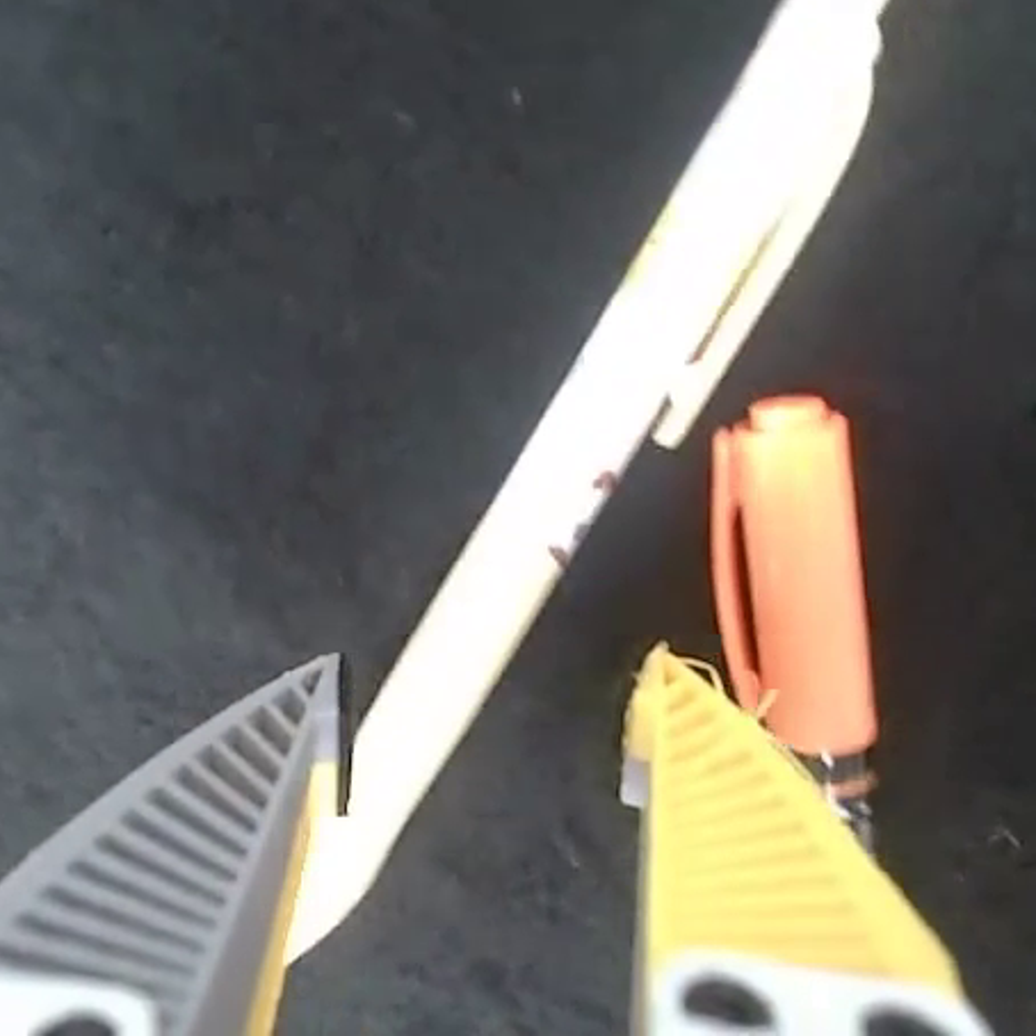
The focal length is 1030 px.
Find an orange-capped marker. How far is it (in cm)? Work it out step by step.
Position in the image: (795, 569)
Edge pixels: (770, 398), (806, 763)
Apparent size = sqrt((806 - 770)^2 + (763 - 398)^2) = 367 px
True size: about 5.0 cm
Distance = focal length * true size / apparent size = 1030 * 5.0 / 367 = 14.0 cm
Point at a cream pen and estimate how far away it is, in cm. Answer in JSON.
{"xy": [612, 421], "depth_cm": 13.4}
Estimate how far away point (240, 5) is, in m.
0.12
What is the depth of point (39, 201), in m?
0.13
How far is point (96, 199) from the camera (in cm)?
13.4
